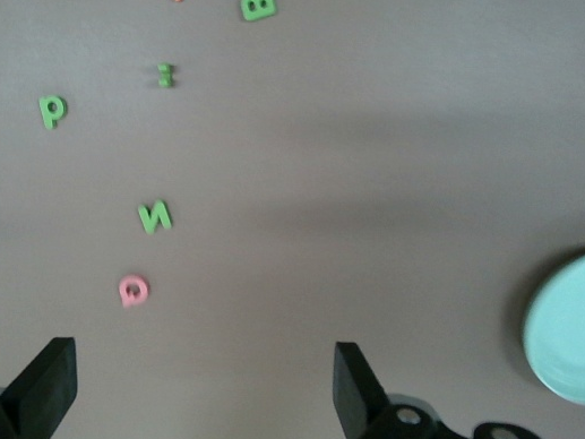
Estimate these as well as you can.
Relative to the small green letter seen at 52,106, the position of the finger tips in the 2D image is lower.
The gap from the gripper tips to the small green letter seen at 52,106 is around 38.8 centimeters.
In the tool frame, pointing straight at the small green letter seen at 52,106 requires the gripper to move up.
